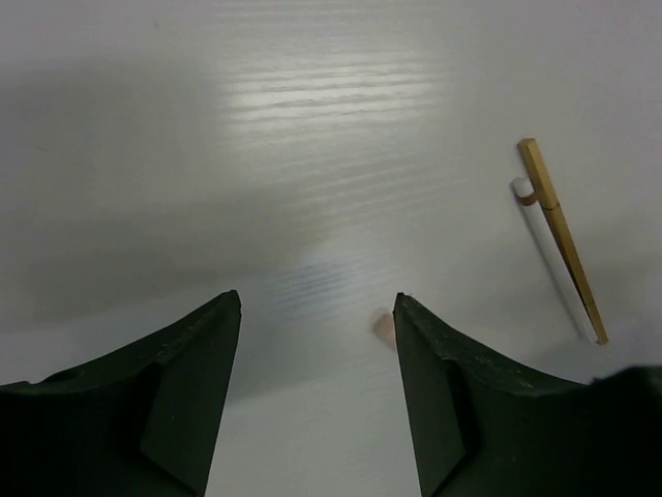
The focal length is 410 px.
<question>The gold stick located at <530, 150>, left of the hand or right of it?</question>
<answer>Pretty sure it's right.</answer>
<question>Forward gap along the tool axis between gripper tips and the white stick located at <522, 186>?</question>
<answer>Approximately 74 millimetres.</answer>
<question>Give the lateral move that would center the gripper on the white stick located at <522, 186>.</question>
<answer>It's 103 millimetres to the right.</answer>
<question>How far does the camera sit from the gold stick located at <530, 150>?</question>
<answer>Depth: 198 millimetres.</answer>
